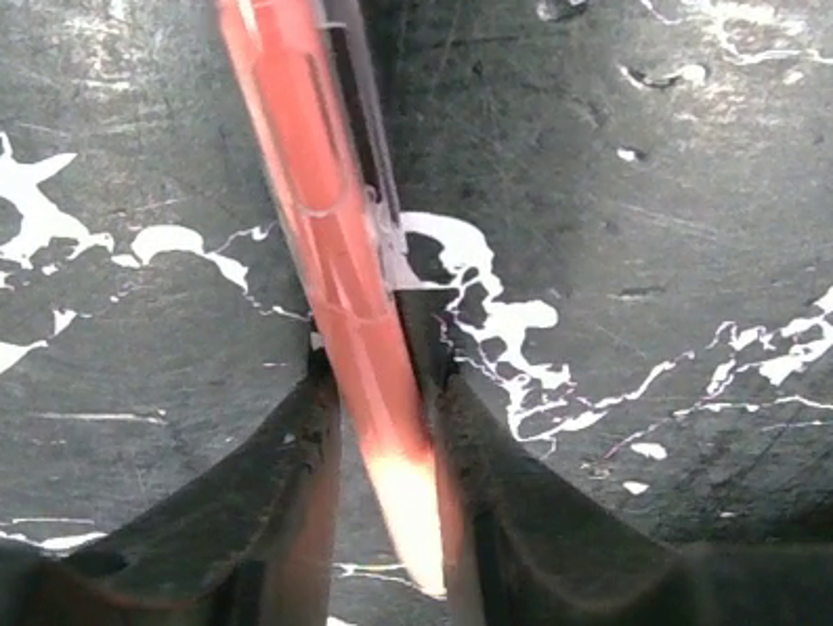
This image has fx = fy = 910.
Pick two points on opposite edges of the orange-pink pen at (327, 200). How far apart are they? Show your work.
Physical size ≈ 1.1 cm
Endpoints: (281, 214), (366, 190)
Apparent size = √((366 − 281)² + (214 − 190)²) = 88 px
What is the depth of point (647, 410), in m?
0.154
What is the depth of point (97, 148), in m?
0.115
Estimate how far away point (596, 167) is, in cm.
11.8
